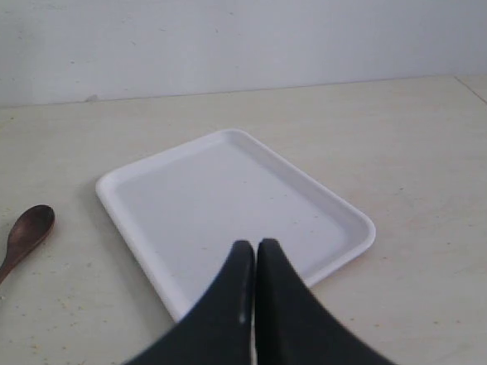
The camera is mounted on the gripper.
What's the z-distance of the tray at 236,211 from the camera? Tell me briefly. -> Around 416 mm.
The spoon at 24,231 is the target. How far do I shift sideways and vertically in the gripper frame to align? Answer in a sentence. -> Shift 219 mm left and 129 mm down.
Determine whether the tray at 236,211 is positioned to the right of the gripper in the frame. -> No
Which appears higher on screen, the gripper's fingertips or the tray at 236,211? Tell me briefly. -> The tray at 236,211 is higher in the photo.
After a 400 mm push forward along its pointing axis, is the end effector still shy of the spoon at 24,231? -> No
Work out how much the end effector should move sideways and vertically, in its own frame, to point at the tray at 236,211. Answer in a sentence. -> Move the gripper 18 mm left and 123 mm down.
